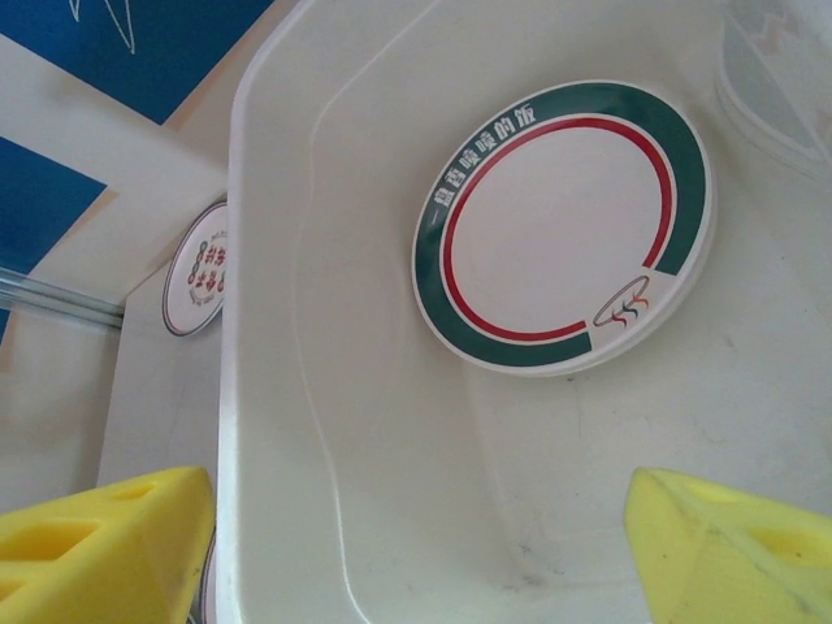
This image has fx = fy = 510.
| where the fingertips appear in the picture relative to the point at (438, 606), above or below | above |
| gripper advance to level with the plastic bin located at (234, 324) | 12.7 centimetres |
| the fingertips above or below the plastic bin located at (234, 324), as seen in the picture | below |
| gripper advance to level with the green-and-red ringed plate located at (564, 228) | 22.2 centimetres |
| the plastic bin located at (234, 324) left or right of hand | left |
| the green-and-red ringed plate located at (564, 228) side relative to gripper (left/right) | right |
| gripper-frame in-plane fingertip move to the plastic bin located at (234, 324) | left by 8.1 centimetres and down by 3.2 centimetres |
